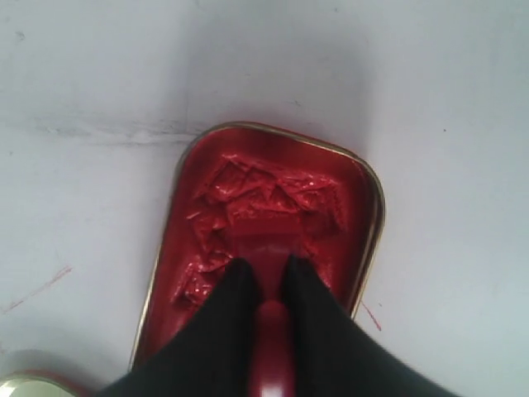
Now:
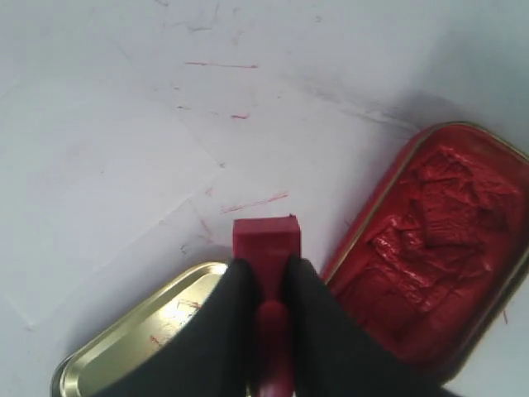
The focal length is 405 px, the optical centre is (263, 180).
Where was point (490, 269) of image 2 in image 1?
[329, 284]
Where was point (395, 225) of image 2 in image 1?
[201, 268]
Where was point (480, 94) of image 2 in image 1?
[258, 74]
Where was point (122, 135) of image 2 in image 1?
out of view
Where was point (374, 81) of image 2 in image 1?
[122, 96]
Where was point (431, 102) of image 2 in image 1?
[203, 102]
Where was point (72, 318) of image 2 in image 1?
out of view
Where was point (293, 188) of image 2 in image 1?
[74, 257]
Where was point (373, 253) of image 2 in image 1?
[188, 307]
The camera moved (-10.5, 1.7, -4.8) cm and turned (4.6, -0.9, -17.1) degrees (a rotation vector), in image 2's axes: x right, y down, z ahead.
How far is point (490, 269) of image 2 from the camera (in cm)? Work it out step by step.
Same point in image 1: (329, 284)
Lens distortion: small
Corrected for the turn = (329, 284) rotated by (-4.6, 0.9, 17.1) degrees = (298, 336)
Shift in x = 298 - 490 = -192 px
Pixels from centre = 298 - 263 = 35 px
Depth = (focal length * move right - pixels from centre * move ahead) / shift = (405 * (-10.5) - 35 * (-4.8)) / (-192) = (-4252.5 - (-168)) / (-192) = -4084.5 / (-192) = 21.3 cm
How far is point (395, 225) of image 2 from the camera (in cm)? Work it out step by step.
Same point in image 1: (201, 268)
Lens distortion: small
Corrected for the turn = (201, 268) rotated by (-4.6, 0.9, 17.1) degrees = (178, 280)
Shift in x = 178 - 395 = -217 px
Pixels from centre = 178 - 263 = -85 px
Depth = (focal length * move right - pixels from centre * move ahead) / shift = (405 * (-10.5) - (-85) * (-4.8)) / (-217) = (-4252.5 - 408) / (-217) = -4660.5 / (-217) = 21.5 cm
